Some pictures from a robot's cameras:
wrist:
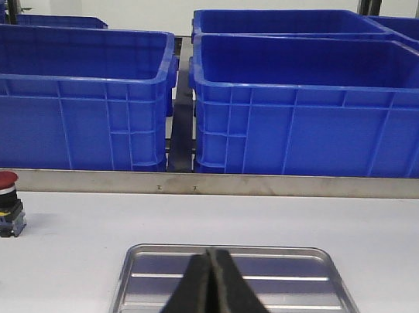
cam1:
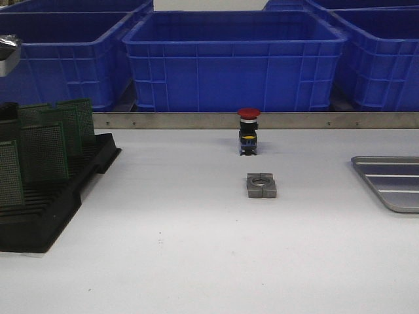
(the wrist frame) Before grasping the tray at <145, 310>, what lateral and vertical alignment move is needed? Left: 61mm, down: 179mm.
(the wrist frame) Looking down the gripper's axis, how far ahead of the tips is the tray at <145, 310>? 202mm.
